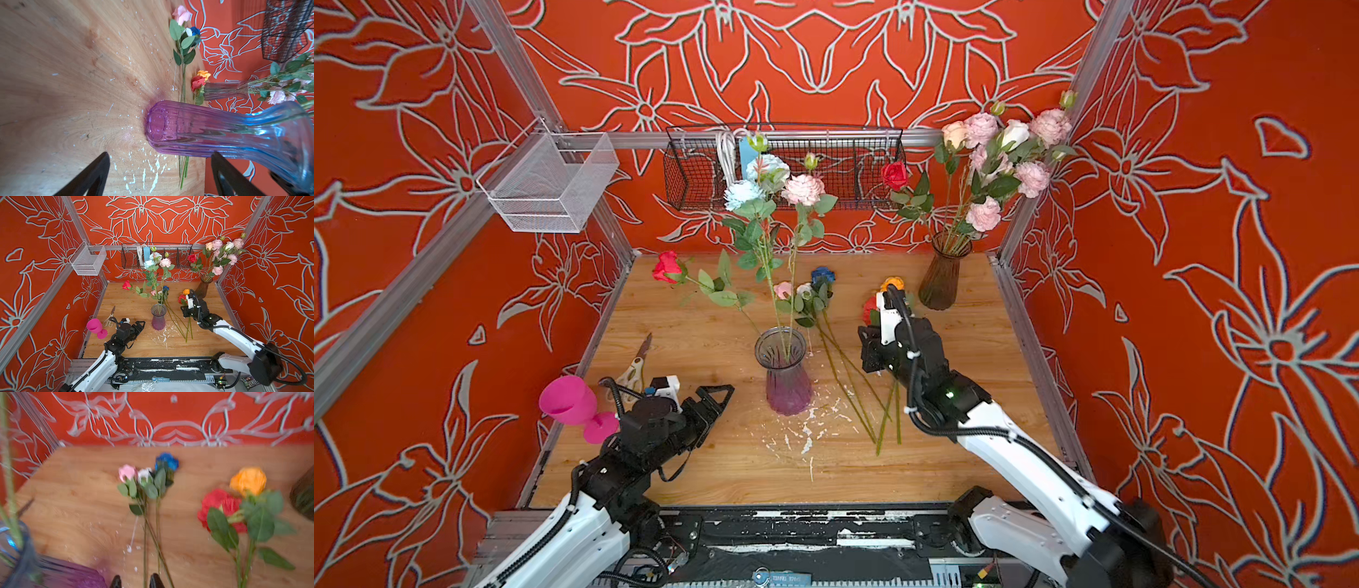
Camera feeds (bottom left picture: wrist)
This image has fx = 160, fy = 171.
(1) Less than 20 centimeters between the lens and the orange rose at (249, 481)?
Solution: no
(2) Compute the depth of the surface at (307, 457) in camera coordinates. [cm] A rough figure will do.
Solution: 43 centimeters
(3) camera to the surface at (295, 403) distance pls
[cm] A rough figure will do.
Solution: 42 centimeters
